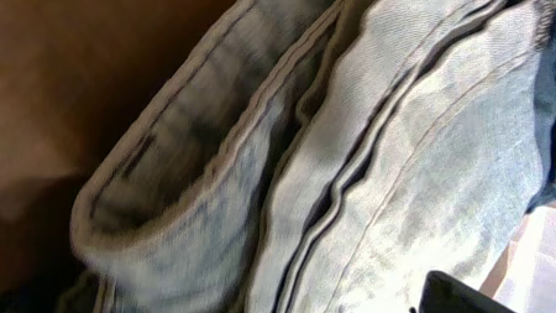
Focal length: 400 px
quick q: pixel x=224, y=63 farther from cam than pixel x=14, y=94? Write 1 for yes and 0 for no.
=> 1
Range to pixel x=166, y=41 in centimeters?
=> 9.8 cm
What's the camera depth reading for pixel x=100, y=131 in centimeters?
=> 9.2 cm
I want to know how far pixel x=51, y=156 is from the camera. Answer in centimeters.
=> 8.6 cm
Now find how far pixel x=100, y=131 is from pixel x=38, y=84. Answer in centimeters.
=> 1.8 cm
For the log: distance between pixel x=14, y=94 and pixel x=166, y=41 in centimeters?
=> 3.7 cm
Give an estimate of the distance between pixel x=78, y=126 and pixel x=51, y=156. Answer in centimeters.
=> 0.9 cm
